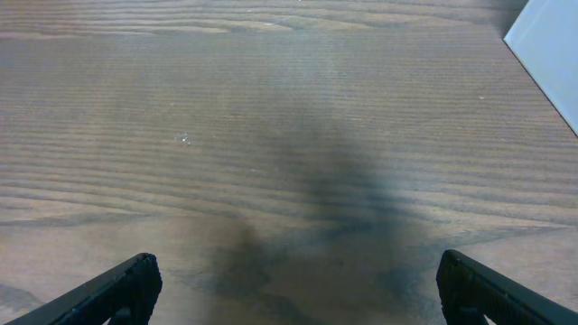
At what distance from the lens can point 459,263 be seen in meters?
0.08

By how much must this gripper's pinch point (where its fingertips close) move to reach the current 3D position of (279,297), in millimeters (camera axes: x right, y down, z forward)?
(-6, 42, 70)

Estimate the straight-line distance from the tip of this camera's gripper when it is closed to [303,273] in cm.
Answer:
8.1

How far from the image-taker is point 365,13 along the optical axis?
0.27m

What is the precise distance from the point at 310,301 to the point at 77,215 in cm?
16.6

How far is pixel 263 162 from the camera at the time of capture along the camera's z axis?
0.21 metres

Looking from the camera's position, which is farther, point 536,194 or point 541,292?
point 536,194

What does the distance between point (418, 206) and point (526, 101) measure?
122 millimetres

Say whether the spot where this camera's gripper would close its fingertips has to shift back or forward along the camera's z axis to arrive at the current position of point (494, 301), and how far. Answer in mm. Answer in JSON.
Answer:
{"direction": "back", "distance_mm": 27}

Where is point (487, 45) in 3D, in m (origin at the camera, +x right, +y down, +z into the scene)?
(0.164, -0.099, 0.243)

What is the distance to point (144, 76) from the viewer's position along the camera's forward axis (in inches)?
10.11

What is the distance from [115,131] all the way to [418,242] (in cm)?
23.4

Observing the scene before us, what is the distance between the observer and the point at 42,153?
226mm

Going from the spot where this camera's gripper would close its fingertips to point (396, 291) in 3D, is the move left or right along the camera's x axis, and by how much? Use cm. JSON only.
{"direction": "right", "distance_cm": 5.9}

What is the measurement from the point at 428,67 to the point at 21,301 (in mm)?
324

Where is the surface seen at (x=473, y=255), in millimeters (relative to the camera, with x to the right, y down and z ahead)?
(105, 53, 168)

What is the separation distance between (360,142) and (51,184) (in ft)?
0.74

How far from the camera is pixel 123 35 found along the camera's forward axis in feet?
0.94

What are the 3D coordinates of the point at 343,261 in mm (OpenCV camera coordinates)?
(31, 58, 172)

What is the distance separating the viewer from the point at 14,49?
28.9 cm

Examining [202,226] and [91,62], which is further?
[91,62]

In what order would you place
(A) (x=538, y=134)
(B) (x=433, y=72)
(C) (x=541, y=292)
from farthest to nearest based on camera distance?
(B) (x=433, y=72) → (A) (x=538, y=134) → (C) (x=541, y=292)

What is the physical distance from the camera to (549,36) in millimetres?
204

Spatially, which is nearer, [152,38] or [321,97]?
[321,97]

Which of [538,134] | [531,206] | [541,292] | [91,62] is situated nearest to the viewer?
[541,292]

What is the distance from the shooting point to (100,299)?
0.07m

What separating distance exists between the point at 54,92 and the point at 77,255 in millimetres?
159
